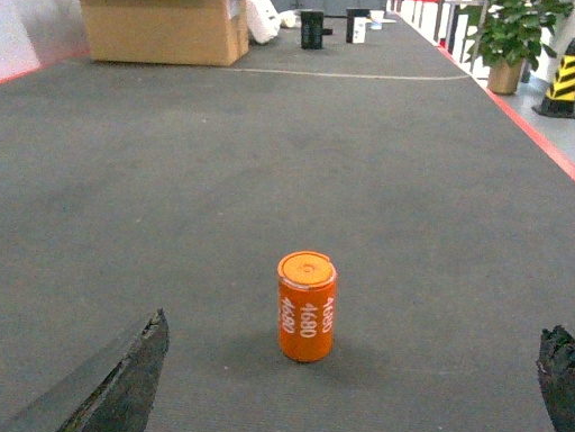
[request] Is the spot at 320,42 more remote from the camera than the spot at 249,110? (Y/N)
[reply] Y.
[request] depth from camera for the spot at 288,131
A rough figure will do.
[reply] Around 89 cm.
[request] Looking at this photo, what's the depth of the spot at 173,91? A rough figure will do.
[reply] Around 114 cm.
[request] Report the depth value at the spot at 48,3. A rough figure will do.
[reply] Around 146 cm.
[request] Work out how far the spot at 84,182 is from the camera's viewpoint. A rough figure will do.
[reply] Around 67 cm.
[request] What depth does the camera see the spot at 485,266 at? A rough figure will do.
[reply] Around 49 cm.
